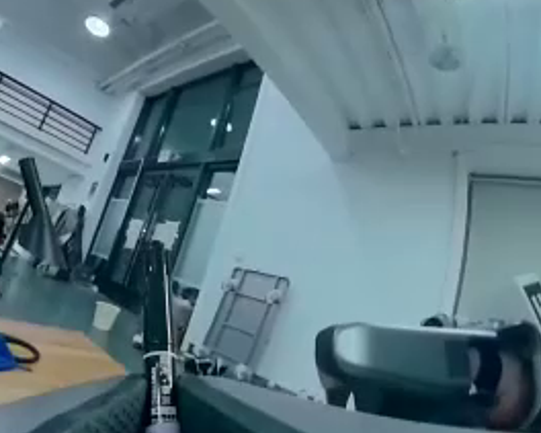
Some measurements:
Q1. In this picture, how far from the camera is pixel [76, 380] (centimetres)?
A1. 61.3 cm.

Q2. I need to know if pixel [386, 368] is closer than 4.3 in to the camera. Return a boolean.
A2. False

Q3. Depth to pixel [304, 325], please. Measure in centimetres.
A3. Roughly 265.5 cm from the viewpoint.

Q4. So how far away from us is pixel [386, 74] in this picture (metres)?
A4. The depth is 2.313 m.

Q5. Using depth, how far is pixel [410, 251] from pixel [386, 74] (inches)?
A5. Looks like 53.1 in.

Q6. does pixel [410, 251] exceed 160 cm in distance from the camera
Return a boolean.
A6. True

